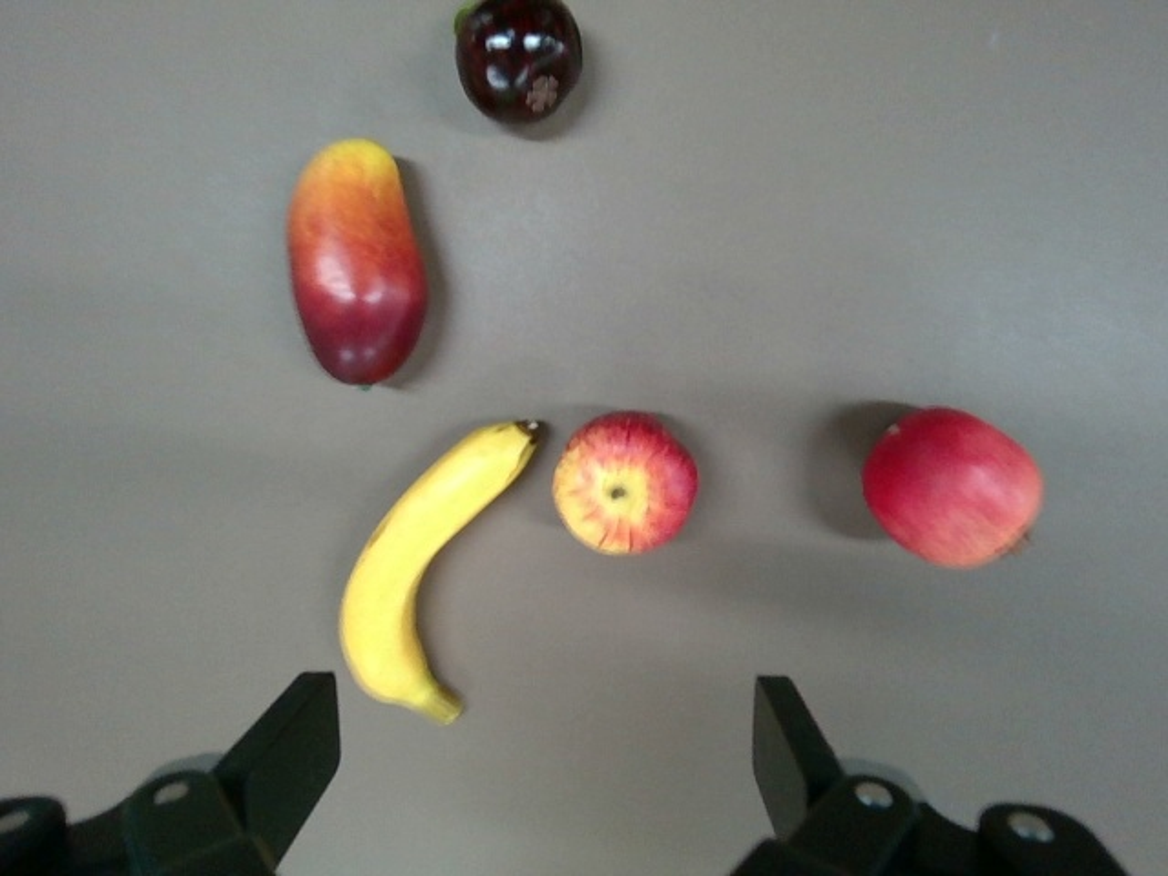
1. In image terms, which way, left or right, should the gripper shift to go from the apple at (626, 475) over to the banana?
Left
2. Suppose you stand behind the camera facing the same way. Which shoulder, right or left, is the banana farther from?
Right
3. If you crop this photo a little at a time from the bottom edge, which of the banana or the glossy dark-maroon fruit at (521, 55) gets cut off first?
The banana
